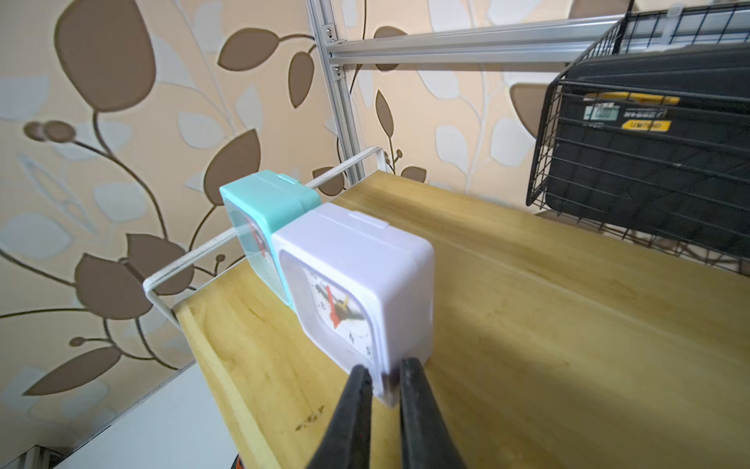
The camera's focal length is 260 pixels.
(1) How do I reposition the tool tip sideways and up or down so it's aimed at the lilac clock at x=365, y=260? Give it in cm. Positive means right and down.
Solution: -1, -4
